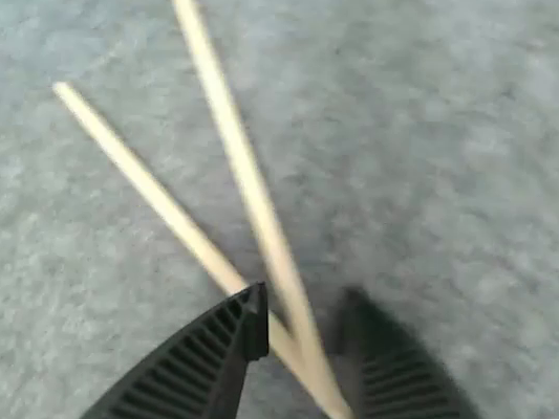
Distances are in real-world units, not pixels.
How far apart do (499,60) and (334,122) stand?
0.175 feet

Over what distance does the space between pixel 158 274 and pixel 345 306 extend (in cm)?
5.9

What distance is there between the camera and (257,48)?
0.166 metres

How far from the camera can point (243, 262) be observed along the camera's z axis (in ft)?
0.466

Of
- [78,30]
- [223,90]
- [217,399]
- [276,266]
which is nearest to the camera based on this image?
[217,399]

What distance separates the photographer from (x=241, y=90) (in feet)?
0.533

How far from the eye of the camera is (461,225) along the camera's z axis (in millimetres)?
130

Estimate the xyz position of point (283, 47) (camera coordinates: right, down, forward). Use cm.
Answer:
(0.2, -5.6, 16.4)

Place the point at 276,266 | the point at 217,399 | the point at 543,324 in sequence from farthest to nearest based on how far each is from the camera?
the point at 276,266
the point at 543,324
the point at 217,399

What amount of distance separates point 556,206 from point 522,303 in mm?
28

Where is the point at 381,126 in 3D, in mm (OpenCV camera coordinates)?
(32, -26, 146)

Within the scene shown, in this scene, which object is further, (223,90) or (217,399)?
(223,90)

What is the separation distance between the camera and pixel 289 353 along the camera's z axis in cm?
13.0

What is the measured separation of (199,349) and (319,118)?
84 mm

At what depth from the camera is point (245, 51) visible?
0.167 m

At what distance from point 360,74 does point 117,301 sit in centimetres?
10.5

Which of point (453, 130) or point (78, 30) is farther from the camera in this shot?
point (78, 30)

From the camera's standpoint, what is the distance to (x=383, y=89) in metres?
0.150

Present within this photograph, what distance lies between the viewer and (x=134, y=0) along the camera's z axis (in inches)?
7.36

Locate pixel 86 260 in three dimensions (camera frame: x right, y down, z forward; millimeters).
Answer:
(-62, 16, 155)

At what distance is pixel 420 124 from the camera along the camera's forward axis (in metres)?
0.143

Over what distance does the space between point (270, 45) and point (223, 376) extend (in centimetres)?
11.5

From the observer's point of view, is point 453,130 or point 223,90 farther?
point 223,90
